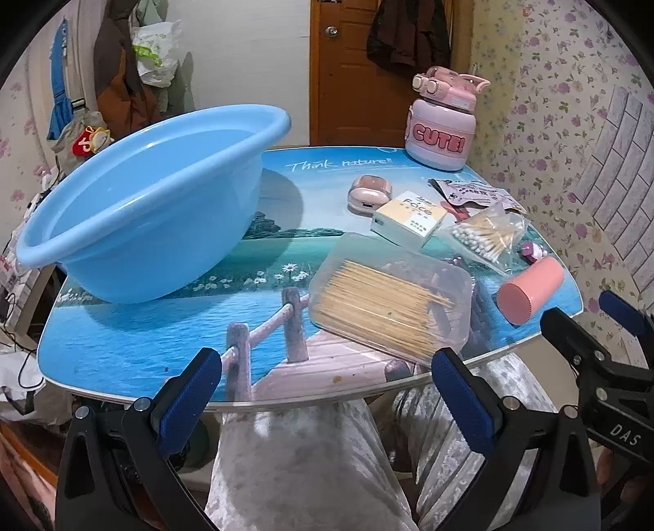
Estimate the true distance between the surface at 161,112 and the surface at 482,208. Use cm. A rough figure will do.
The vector from the surface at 161,112 to the surface at 482,208 has a length of 142cm.
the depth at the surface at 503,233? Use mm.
From the viewpoint of this photo, the surface at 503,233 is 201mm away.
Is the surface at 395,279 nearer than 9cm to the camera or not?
No.
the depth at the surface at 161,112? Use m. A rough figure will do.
From the viewpoint of this photo, the surface at 161,112 is 0.87m away.
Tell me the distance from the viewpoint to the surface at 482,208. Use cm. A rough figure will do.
From the lens, the surface at 482,208 is about 26cm away.
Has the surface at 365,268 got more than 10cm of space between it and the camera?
Yes.
